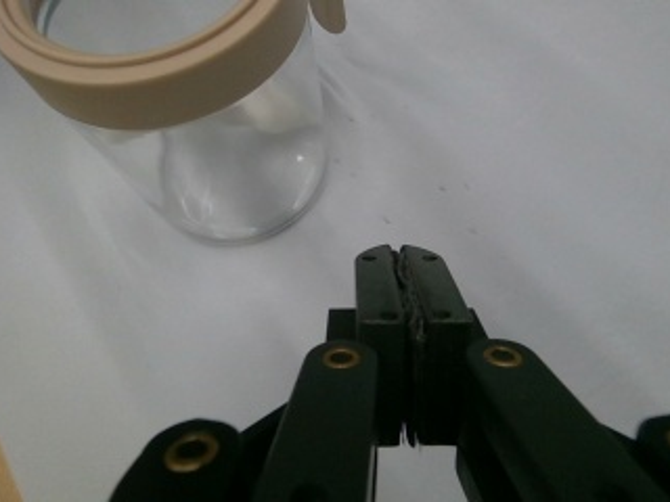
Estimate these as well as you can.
> which is nearer, the point at 181,373 or the point at 442,346
The point at 442,346.
> In this picture, how far from the camera is the point at 367,149?
197 millimeters.
> Next: the point at 449,180 or the point at 354,32, which is closer to the camera?
The point at 449,180.
> Give me the depth of the point at 112,461.
159 millimeters.
> How much distance separates the camera from the point at 616,130?
191 millimeters.
> Please determine how far apart the point at 367,149 and the point at 449,180 are.
38 millimeters.
> Distance between the point at 112,461 and the point at 354,32 please
210 millimeters.
